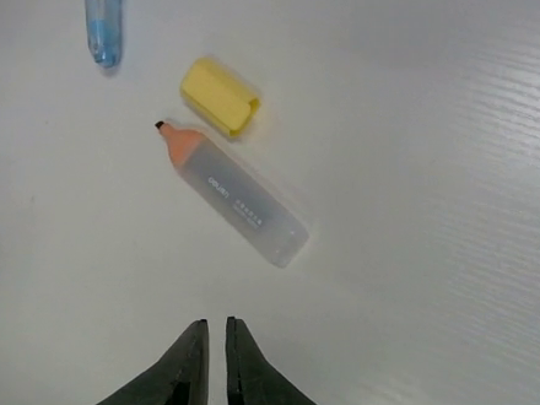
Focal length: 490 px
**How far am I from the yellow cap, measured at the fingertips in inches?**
Approximately 5.4 inches

